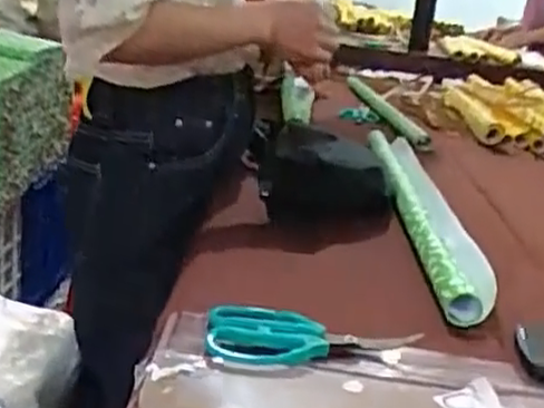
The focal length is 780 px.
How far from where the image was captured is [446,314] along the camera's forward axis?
0.631 metres

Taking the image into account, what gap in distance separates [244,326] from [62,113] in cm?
162.1

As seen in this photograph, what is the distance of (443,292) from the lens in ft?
2.076

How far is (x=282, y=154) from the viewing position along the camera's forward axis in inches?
37.23

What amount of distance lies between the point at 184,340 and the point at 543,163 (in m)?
0.952

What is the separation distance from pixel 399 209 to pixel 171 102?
30.5 centimetres

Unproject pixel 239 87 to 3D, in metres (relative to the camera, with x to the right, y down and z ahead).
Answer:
(-0.044, -0.156, 1.057)

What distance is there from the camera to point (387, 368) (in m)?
0.541

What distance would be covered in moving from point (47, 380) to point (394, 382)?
527 millimetres

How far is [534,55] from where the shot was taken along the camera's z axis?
2070 mm

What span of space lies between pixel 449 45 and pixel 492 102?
0.815 meters

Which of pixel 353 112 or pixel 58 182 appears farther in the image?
pixel 58 182

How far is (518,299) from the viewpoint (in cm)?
78.9

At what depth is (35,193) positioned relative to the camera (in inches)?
79.28

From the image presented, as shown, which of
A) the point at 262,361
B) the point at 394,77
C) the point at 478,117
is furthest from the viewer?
the point at 394,77

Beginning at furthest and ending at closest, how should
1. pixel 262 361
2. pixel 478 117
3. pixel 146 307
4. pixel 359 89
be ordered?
pixel 359 89, pixel 478 117, pixel 146 307, pixel 262 361

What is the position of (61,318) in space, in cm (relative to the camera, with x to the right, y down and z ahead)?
(-28.6, 15.6, 105.9)

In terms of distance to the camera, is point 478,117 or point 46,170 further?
point 46,170

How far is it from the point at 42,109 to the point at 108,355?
1162mm

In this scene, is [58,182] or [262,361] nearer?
[262,361]

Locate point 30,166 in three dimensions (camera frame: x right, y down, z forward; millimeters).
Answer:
(-598, -92, 1943)

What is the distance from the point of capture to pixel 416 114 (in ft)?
5.102

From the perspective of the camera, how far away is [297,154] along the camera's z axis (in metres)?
0.946
